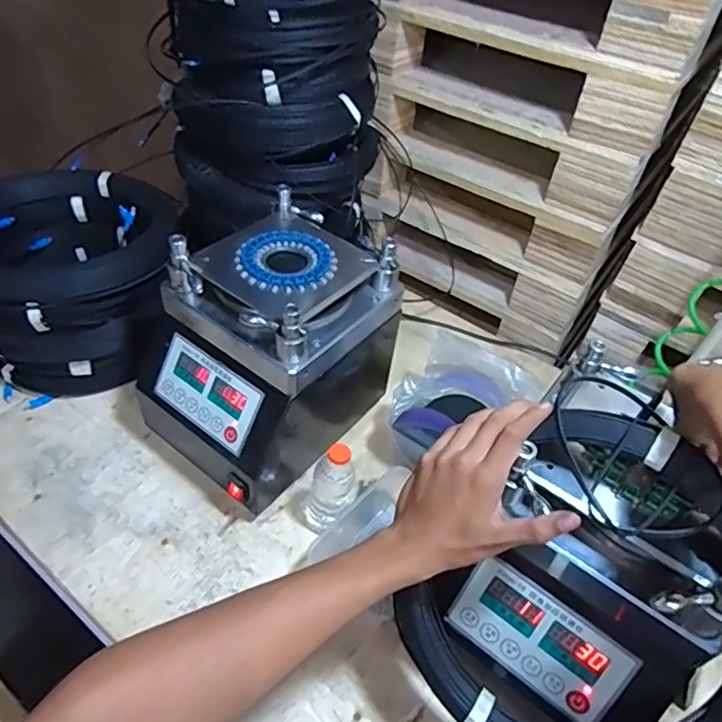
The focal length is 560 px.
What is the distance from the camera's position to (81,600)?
0.643 meters

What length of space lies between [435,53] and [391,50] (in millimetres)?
163

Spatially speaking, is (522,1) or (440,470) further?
(522,1)

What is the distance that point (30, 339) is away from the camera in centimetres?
75.3

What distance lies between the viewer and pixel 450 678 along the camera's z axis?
501mm

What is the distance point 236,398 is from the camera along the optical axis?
2.185ft

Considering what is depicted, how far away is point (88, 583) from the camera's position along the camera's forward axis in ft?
2.157

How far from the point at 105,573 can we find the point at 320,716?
0.978 ft

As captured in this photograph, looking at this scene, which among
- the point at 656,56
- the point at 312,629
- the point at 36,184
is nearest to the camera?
the point at 312,629

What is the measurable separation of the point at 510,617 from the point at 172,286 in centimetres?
50.9

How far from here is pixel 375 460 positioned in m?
0.816

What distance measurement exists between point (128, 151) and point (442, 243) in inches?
28.99

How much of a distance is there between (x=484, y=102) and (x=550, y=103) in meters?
0.111

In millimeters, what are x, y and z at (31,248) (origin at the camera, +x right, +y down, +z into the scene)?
(-540, -185, 921)

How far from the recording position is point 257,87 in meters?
0.825

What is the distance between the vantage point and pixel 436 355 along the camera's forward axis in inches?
31.96

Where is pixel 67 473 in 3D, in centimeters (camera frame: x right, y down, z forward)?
(-39.1, 15.0, 75.0)

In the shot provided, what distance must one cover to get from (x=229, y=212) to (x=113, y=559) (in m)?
0.556

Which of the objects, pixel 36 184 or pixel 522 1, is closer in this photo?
pixel 36 184

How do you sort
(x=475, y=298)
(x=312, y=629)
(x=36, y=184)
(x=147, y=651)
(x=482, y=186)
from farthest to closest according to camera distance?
1. (x=475, y=298)
2. (x=482, y=186)
3. (x=36, y=184)
4. (x=312, y=629)
5. (x=147, y=651)

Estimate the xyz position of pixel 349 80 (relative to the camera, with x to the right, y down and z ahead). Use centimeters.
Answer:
(-1.8, -43.6, 87.2)

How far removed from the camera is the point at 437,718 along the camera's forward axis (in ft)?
1.925

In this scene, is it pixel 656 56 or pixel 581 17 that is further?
pixel 581 17
